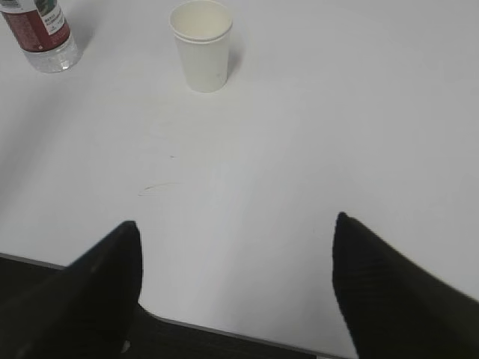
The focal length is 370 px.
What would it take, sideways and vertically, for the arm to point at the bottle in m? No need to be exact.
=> left 0.23; up 0.03
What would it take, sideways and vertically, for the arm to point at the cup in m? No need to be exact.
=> left 0.03; up 0.03
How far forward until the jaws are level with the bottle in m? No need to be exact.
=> 0.37
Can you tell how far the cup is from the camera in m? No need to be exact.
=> 0.40
